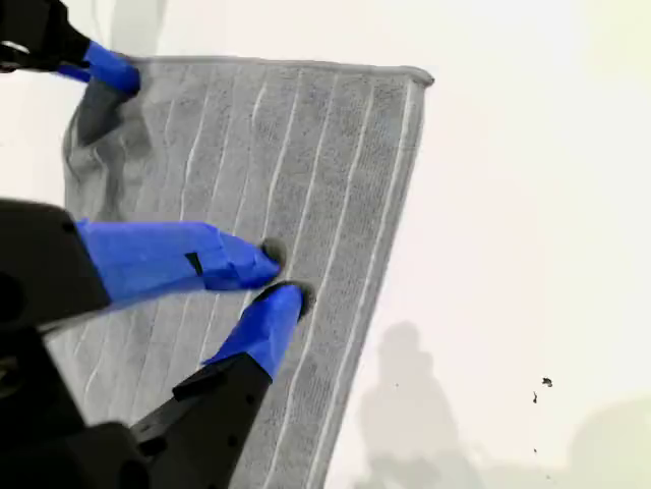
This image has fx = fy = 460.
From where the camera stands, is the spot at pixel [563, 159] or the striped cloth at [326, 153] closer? the spot at pixel [563, 159]
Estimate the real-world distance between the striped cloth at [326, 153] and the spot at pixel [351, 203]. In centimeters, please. approx. 2.9 cm
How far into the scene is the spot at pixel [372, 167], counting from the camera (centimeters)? approx. 21.0 cm
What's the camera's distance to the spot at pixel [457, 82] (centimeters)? approx. 20.6 cm
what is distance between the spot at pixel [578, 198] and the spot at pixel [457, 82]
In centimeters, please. approx. 7.2 cm
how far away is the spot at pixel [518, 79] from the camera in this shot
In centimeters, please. approx. 19.2 cm
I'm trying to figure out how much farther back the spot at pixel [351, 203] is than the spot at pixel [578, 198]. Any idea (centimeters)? approx. 3.4 cm
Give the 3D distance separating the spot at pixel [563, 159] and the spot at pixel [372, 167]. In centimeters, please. approx. 7.8 cm
